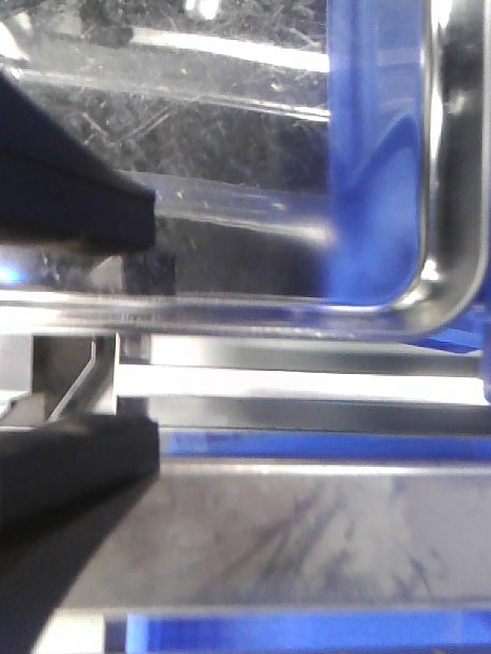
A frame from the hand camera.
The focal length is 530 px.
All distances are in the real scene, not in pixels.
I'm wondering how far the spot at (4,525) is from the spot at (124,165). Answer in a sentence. The distance of the spot at (124,165) from the spot at (4,525) is about 0.123m.
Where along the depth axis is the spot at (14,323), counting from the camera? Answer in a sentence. The camera sees the spot at (14,323) at a depth of 0.144m.
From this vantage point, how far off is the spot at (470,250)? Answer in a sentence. In camera coordinates, the spot at (470,250) has a depth of 0.142m.
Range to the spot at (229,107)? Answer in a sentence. Looking through the camera, the spot at (229,107) is about 0.173m away.
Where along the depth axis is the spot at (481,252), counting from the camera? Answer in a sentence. The estimated depth of the spot at (481,252) from the camera is 0.140m.
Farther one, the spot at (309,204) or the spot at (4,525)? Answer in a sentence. Comparing how far the spot at (309,204) and the spot at (4,525) are from the camera, the farther is the spot at (309,204).
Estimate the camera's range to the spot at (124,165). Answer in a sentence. The estimated depth of the spot at (124,165) from the camera is 0.169m.
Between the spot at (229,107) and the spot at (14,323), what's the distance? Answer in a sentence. A straight line from the spot at (229,107) to the spot at (14,323) would be 0.094m long.
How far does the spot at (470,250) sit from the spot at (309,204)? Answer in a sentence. Measured in 3D, the distance from the spot at (309,204) to the spot at (470,250) is 0.054m.
